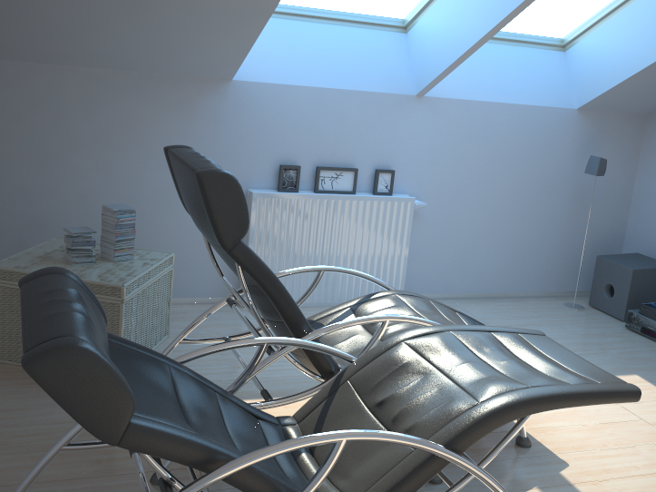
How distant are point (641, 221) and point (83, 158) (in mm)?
4316

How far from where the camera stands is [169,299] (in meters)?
4.72

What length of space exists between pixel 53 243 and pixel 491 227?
321 centimetres

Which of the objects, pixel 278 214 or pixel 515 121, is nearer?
pixel 278 214

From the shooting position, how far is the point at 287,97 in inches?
209

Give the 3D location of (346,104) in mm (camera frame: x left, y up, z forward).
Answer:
(-124, 961, 5462)

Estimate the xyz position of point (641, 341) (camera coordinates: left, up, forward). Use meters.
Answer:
(-2.17, -0.66, 5.59)

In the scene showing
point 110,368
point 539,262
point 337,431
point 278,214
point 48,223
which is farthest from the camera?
point 539,262

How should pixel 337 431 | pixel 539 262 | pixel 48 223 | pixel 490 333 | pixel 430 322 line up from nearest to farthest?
pixel 337 431, pixel 490 333, pixel 430 322, pixel 48 223, pixel 539 262

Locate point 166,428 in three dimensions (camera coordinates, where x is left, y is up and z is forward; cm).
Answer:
(43, -49, 217)

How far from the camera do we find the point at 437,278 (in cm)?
608

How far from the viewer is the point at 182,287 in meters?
5.37

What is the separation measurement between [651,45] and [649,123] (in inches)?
42.6

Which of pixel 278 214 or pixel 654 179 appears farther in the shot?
pixel 654 179

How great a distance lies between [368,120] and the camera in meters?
5.55

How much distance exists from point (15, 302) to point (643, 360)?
3.81 m

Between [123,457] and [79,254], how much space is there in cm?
130

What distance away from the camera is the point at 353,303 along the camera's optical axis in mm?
4105

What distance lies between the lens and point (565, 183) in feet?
20.6

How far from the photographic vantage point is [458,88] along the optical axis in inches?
228

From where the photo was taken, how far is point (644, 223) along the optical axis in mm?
6434

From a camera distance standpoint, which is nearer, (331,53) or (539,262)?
(331,53)

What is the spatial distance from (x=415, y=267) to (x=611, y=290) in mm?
1676
